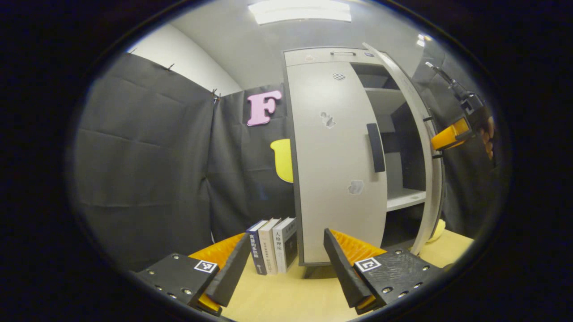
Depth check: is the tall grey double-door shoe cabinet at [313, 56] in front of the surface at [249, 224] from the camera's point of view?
Yes.

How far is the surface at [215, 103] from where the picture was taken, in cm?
113.0

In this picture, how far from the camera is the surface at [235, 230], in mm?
946

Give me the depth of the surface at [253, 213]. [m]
0.984

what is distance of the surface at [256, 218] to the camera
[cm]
97.9

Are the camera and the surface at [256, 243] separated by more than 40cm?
Yes.

